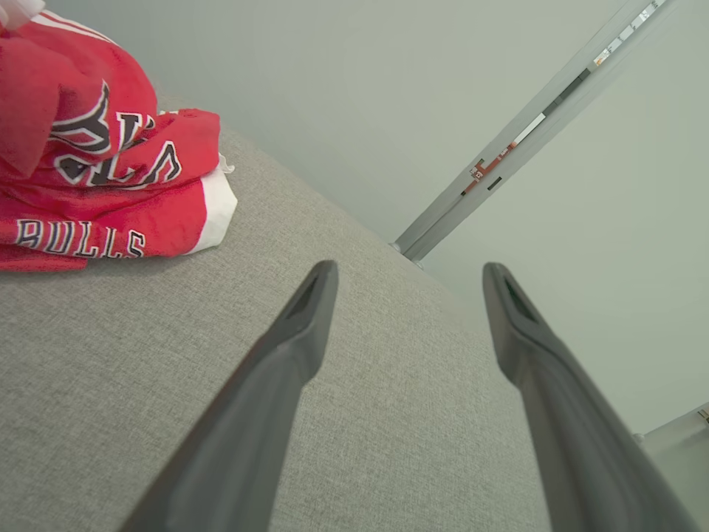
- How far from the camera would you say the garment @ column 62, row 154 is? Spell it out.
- One hundred eighty-eight millimetres.
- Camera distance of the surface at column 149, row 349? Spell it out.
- Two hundred eight millimetres.
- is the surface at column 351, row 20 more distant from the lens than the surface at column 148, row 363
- Yes.
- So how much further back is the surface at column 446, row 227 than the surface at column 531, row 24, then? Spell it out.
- Two hundred eighteen millimetres.
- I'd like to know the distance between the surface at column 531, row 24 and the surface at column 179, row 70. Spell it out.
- Six hundred twenty-seven millimetres.
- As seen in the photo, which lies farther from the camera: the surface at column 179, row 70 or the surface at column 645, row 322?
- The surface at column 645, row 322.
